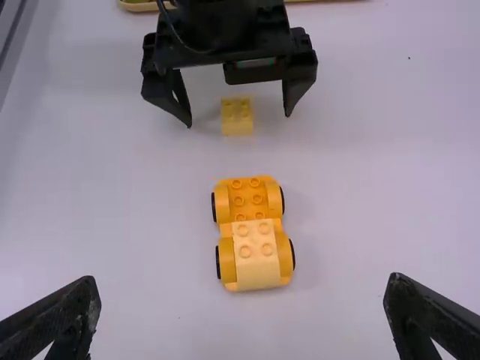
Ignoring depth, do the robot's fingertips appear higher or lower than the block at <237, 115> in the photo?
The robot's fingertips are lower in the photo.
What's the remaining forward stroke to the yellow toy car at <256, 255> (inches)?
I'd say 3.9 in.
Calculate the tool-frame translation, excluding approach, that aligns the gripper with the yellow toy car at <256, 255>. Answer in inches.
Go 0.4 in to the right and 2.6 in down.
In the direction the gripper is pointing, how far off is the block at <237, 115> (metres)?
About 0.225 m, forward only.
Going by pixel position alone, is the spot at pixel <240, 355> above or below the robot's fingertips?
The spot at pixel <240, 355> appears below the robot's fingertips in the camera image.
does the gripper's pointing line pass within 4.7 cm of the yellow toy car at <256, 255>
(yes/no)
No.
